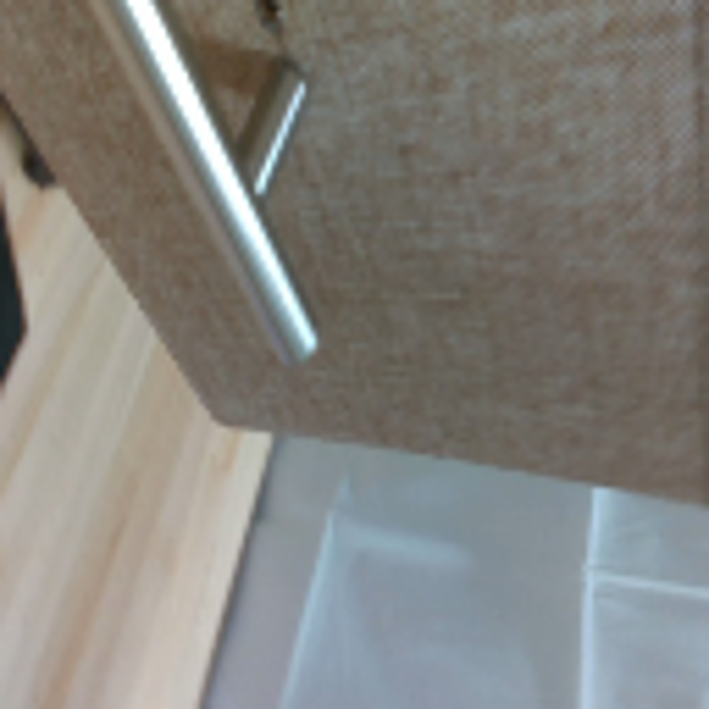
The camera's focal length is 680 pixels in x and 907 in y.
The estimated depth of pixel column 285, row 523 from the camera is 70.8 cm.
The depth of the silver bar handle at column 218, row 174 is 14.4 cm.
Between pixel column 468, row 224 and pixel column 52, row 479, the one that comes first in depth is pixel column 468, row 224.
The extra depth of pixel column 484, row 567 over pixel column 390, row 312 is 42.6 cm.
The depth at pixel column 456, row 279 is 19.1 cm.
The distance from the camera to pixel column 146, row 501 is 56.2 cm.
